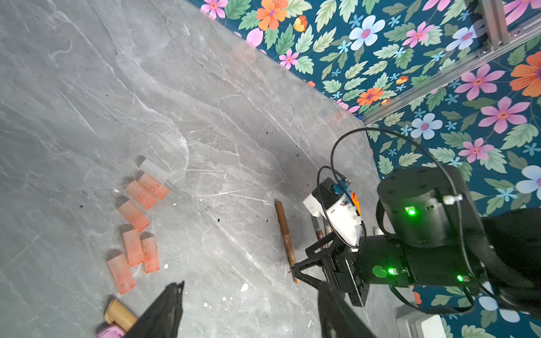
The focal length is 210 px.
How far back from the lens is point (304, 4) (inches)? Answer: 20.4in
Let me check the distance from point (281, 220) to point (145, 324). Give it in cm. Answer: 33.3cm
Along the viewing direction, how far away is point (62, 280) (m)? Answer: 0.176m
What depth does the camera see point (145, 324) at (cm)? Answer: 6.3cm
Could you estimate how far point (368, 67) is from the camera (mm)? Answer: 712mm
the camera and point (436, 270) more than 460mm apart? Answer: nope
